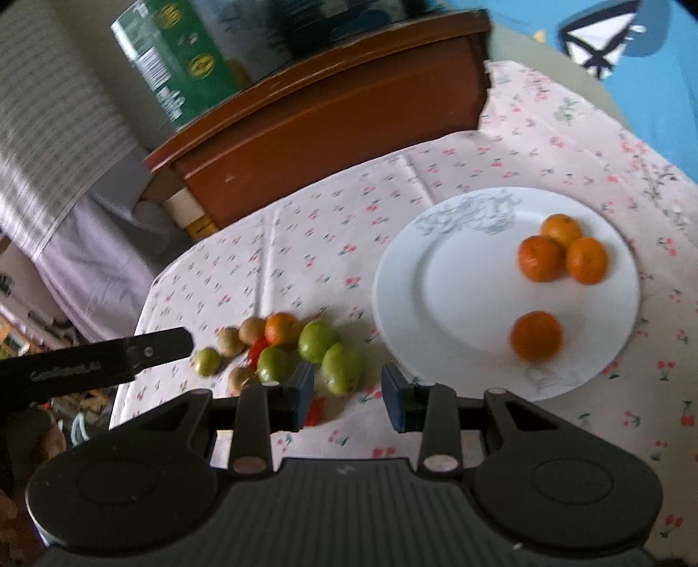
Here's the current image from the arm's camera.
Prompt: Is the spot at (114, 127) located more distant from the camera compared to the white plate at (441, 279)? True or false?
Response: true

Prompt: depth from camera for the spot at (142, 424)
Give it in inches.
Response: 2.6 in

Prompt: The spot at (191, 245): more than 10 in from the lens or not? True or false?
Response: true

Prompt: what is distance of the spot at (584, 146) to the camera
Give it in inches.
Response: 8.4 in

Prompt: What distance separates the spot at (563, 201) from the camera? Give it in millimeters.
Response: 234 mm

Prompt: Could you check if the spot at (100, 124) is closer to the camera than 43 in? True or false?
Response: true

